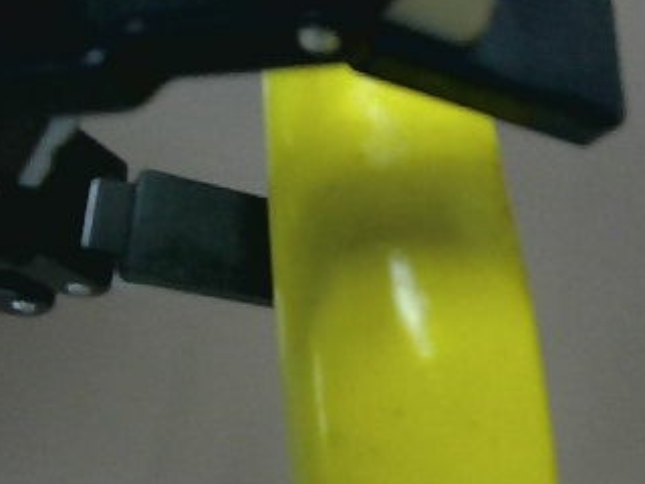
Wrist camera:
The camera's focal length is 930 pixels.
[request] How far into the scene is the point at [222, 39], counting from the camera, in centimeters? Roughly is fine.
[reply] 9 cm
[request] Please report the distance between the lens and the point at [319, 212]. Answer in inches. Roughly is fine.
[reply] 5 in
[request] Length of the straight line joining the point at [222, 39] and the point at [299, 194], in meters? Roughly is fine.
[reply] 0.05 m
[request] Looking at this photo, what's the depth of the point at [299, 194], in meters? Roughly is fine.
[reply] 0.14 m
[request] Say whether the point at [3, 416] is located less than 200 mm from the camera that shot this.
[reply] nope
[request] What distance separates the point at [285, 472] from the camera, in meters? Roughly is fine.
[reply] 0.43 m
